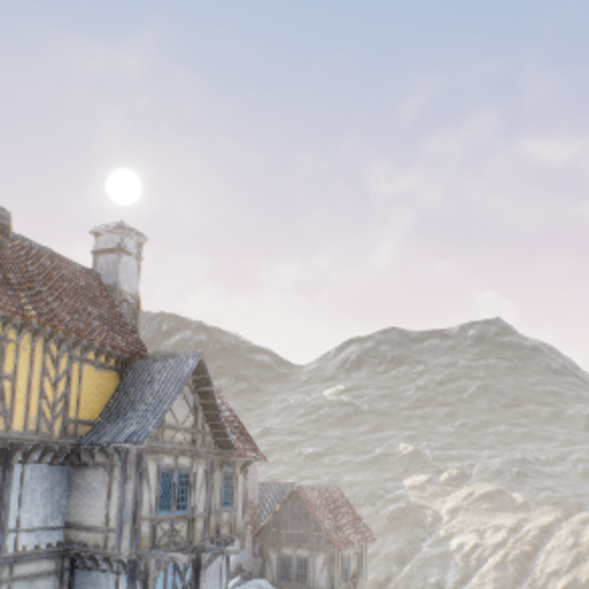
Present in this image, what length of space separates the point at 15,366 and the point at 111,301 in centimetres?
634

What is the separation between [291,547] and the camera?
101ft

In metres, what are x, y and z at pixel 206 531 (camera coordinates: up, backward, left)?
(-7.75, -19.71, 2.86)

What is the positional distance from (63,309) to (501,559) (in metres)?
53.4

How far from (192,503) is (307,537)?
13.3 meters

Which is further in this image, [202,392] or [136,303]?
[136,303]

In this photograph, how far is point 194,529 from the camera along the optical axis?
1916 cm

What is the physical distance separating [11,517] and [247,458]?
33.9 feet

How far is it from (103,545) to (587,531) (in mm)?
57586

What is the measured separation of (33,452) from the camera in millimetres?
16253

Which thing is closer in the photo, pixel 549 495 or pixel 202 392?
pixel 202 392

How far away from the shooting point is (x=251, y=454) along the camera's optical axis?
24.5 m

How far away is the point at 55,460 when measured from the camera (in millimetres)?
17141

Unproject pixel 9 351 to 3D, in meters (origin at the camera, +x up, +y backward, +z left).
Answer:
(-1.52, -15.47, 7.05)

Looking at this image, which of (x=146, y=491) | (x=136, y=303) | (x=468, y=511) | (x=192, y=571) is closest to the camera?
(x=146, y=491)

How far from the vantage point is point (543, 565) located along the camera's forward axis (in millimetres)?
56392

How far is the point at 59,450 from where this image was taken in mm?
17179

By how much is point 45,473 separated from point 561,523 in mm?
63620

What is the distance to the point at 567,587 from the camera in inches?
2055

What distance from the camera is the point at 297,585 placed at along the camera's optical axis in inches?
1190

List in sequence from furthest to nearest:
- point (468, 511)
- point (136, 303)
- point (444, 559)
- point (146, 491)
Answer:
point (468, 511) → point (444, 559) → point (136, 303) → point (146, 491)

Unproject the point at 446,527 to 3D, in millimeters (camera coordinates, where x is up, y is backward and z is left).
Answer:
(-25355, -66813, -16160)
